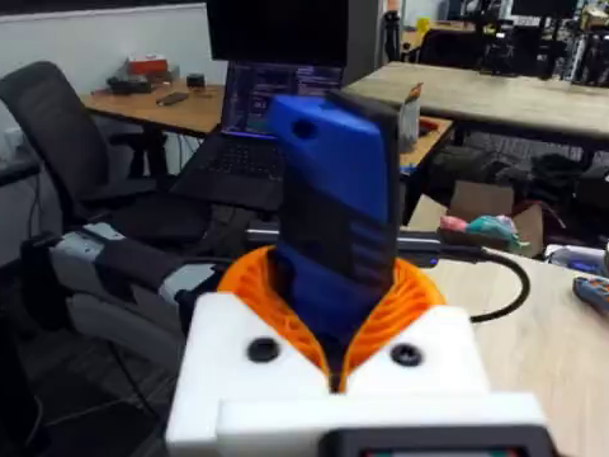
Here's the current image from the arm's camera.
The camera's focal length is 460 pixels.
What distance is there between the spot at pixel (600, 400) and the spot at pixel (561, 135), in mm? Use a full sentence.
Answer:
The distance from the spot at pixel (600, 400) to the spot at pixel (561, 135) is 1585 mm.
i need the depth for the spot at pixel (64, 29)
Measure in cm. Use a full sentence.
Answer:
Along the camera's viewing axis, the spot at pixel (64, 29) is 198.4 cm out.
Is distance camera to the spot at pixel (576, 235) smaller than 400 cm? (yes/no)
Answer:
Yes.
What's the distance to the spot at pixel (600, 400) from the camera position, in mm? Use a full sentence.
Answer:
From where the picture was taken, the spot at pixel (600, 400) is about 549 mm away.
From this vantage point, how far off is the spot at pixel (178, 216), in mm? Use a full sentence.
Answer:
From where the picture was taken, the spot at pixel (178, 216) is about 1701 mm away.
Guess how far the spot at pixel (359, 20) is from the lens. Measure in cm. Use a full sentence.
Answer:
From the lens, the spot at pixel (359, 20) is about 289.1 cm away.
